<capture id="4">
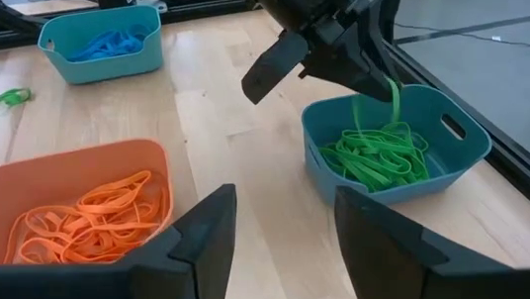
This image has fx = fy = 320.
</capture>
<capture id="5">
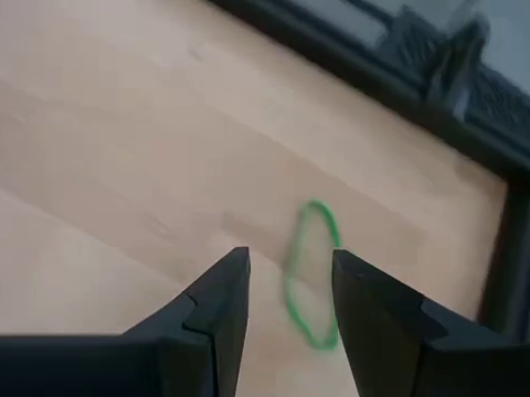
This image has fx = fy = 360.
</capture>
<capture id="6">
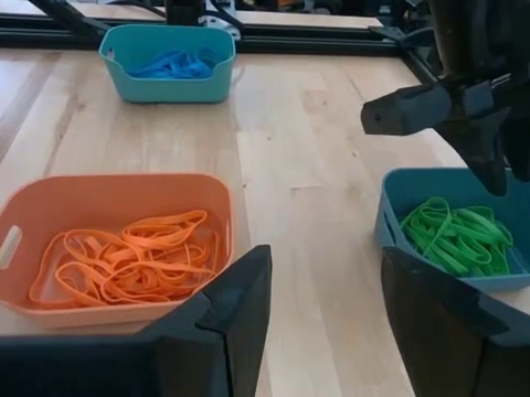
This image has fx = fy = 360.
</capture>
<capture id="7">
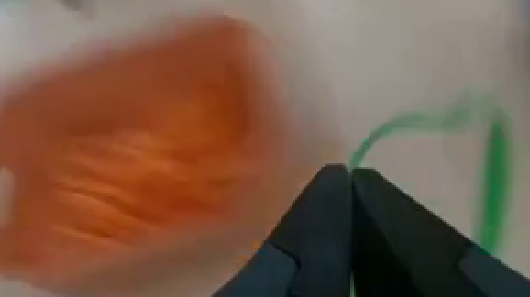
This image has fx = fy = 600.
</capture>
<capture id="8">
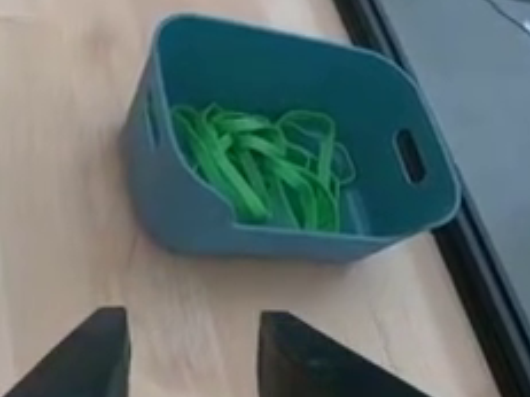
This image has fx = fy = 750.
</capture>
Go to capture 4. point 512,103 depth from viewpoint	171 cm
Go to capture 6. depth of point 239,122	44 cm
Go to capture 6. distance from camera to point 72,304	25 cm
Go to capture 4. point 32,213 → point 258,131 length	23 cm
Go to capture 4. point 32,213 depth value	27 cm
